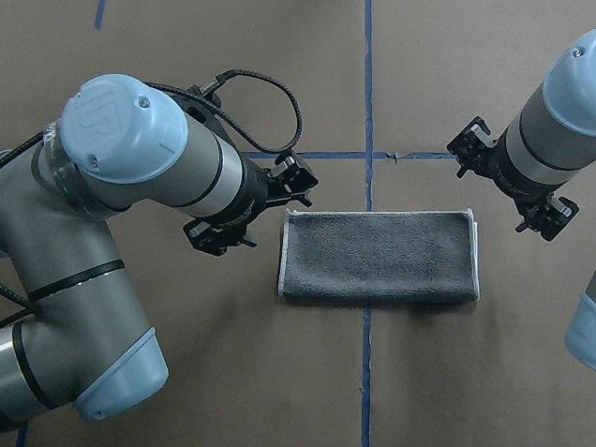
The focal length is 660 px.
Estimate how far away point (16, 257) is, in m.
0.501
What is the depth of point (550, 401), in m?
0.787
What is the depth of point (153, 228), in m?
0.856
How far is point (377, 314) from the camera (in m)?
0.820
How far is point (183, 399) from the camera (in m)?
0.784
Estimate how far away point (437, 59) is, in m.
0.951
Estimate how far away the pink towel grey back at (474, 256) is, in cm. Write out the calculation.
Edge pixels: (468, 212), (479, 301)
Actual size ~ 11.8 cm
Size in pixels = sqrt((479 - 468)**2 + (301 - 212)**2) = 90 px
Distance = focal length * actual size / size in pixels = 660 * 11.8 / 90 = 86.5 cm
